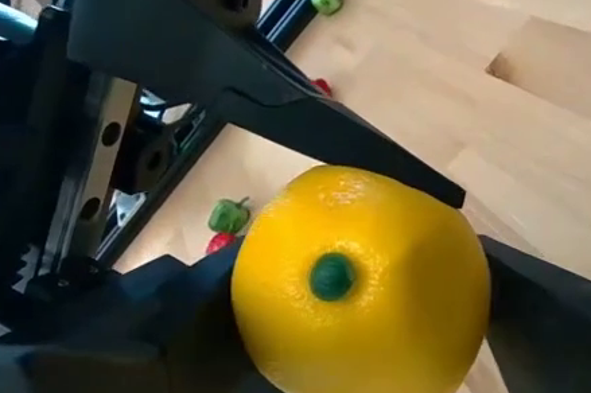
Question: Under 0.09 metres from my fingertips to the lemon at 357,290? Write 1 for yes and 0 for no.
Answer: 1

